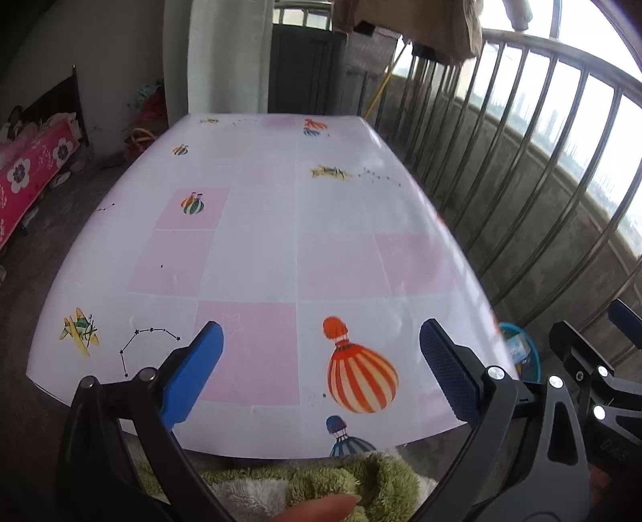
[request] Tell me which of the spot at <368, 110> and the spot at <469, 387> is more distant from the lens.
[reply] That's the spot at <368, 110>.
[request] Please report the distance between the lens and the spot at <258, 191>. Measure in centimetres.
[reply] 35.0 cm, roughly.
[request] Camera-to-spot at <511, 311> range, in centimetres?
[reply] Somewhere near 78.2 cm.
